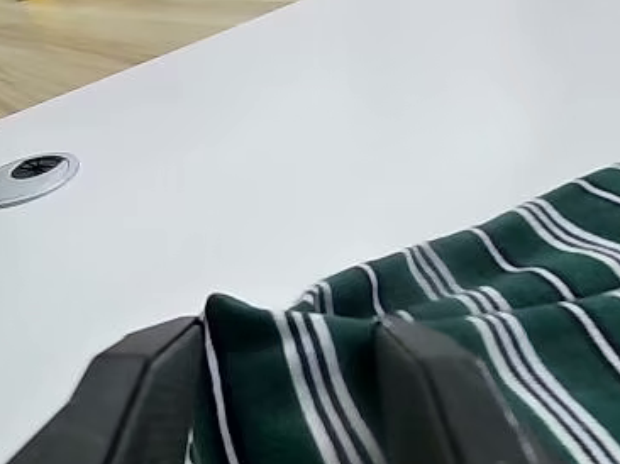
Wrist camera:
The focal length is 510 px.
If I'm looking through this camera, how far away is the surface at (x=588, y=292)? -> 13.3 centimetres
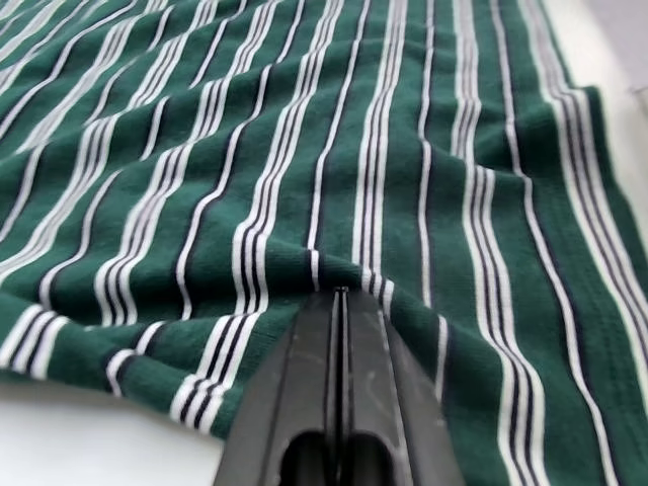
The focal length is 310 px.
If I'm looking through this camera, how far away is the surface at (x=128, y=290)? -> 10.8 centimetres
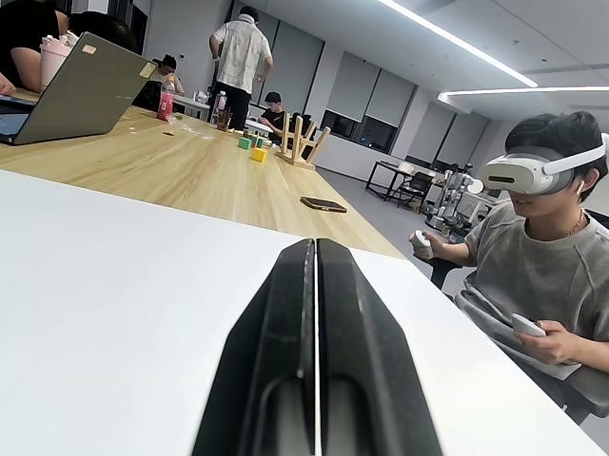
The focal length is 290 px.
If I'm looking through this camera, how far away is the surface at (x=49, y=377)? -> 17.5 centimetres
